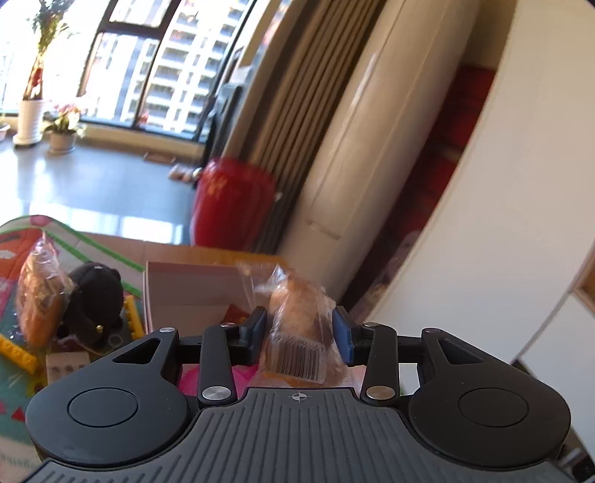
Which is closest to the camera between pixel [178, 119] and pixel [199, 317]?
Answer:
Pixel [199, 317]
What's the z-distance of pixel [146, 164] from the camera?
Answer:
Approximately 77.8 inches
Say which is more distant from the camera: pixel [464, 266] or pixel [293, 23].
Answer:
Pixel [293, 23]
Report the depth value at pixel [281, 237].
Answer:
Approximately 43.4 inches
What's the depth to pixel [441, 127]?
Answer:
Approximately 36.3 inches
